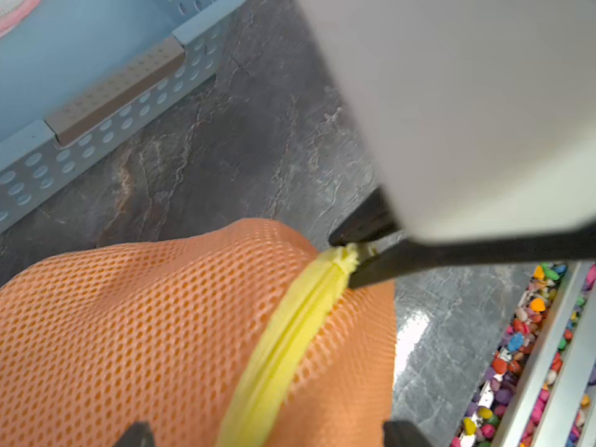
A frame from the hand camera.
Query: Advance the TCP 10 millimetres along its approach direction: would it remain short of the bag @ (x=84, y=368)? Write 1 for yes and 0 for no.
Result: 1
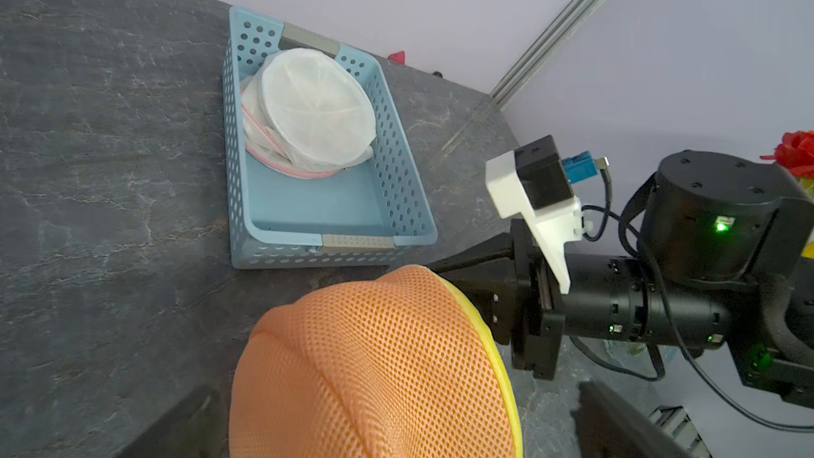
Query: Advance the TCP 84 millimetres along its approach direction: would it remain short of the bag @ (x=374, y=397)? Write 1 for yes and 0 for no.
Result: 0
